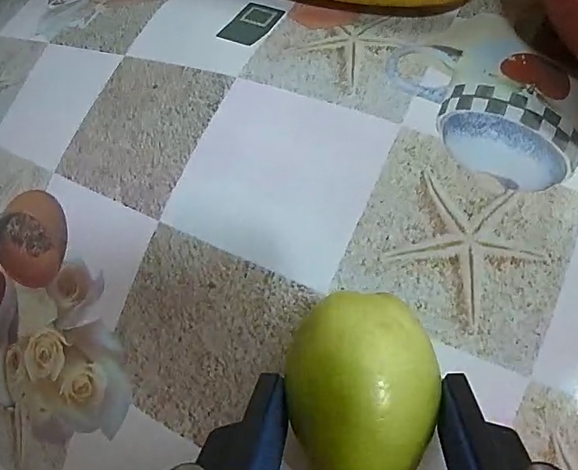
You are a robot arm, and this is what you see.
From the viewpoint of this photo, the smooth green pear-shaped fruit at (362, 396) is ten centimetres away.
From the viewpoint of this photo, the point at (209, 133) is eighteen centimetres away.
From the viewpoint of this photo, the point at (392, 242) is fourteen centimetres away.
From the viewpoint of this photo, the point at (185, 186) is seventeen centimetres away.
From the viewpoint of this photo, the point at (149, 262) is seventeen centimetres away.
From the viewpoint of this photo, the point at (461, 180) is fourteen centimetres away.
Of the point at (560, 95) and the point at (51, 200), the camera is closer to the point at (560, 95).
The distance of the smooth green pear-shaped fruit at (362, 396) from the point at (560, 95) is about thirteen centimetres.
